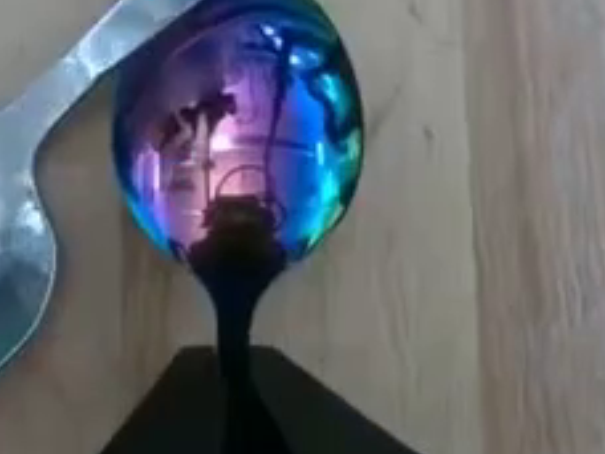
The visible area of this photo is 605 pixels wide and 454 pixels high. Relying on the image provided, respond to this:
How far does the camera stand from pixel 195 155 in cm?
10.7

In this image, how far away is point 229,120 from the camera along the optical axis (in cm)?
10.8

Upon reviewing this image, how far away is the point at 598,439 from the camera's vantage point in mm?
135

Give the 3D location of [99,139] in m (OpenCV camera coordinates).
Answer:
(-0.029, -0.013, 0.121)

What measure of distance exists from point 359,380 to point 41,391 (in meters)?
0.046

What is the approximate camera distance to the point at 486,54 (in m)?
0.134

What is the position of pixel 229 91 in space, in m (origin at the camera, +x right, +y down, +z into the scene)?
(-0.010, -0.017, 0.108)

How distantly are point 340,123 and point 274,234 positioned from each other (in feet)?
0.058

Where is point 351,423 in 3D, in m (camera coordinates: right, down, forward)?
(0.004, 0.019, 0.084)

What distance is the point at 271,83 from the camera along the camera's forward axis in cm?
11.0

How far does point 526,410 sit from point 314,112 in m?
0.056

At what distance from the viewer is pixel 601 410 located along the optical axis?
136mm

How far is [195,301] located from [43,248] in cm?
2.3

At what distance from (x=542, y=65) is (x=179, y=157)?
6.0 cm

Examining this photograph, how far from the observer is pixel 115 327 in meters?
0.120

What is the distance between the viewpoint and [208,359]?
0.329 feet

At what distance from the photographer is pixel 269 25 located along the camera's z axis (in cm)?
11.3
